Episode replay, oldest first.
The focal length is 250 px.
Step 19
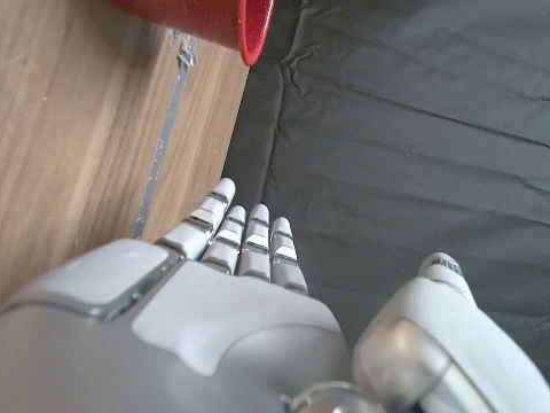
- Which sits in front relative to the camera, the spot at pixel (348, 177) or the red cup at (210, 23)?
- The red cup at (210, 23) is nearer.
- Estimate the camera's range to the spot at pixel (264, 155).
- Maybe 52.1 cm.
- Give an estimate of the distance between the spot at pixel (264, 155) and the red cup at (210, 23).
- 38.4 cm
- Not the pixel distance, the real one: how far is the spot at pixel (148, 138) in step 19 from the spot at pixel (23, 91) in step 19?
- 10.4 cm
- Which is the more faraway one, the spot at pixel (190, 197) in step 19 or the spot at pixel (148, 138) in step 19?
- The spot at pixel (190, 197) in step 19 is farther.
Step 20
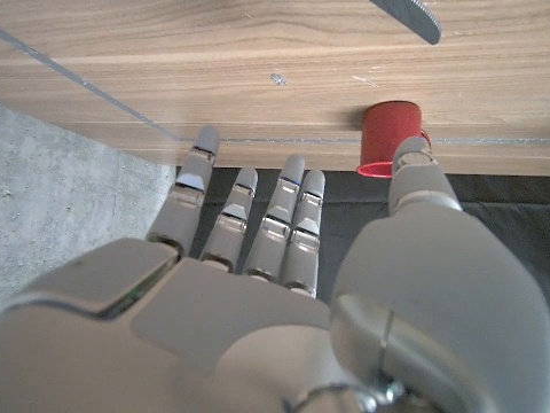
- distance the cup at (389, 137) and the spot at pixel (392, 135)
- Somewhere around 0.5 cm.
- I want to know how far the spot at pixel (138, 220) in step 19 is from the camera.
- Maybe 23.1 cm.
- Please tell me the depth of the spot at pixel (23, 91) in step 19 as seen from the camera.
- About 11.4 cm.
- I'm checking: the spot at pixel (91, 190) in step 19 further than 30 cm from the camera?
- no
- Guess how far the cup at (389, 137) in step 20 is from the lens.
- 33.6 cm.
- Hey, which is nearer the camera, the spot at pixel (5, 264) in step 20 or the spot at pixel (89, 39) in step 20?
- Should be the spot at pixel (89, 39) in step 20.
